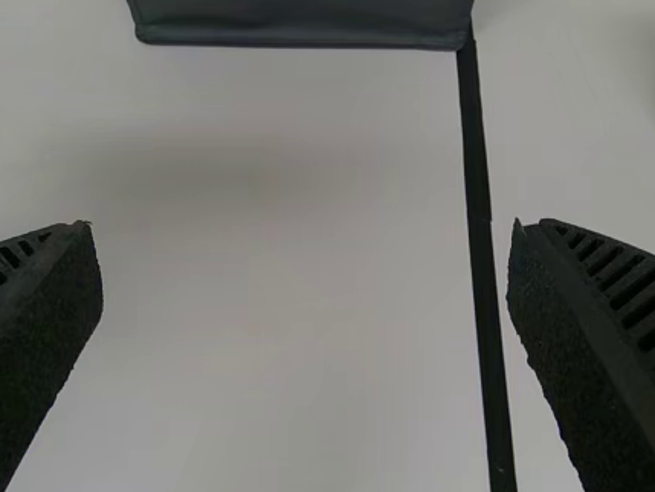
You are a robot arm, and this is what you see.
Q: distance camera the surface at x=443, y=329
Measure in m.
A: Approximately 0.440 m
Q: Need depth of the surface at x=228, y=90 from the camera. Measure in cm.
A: Approximately 51.2 cm
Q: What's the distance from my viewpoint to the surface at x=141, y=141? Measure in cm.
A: Approximately 49.6 cm
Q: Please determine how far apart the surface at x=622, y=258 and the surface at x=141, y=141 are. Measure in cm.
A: Approximately 45.8 cm
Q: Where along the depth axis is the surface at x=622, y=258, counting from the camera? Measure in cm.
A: Approximately 9.4 cm
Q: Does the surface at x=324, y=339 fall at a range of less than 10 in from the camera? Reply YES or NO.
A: NO
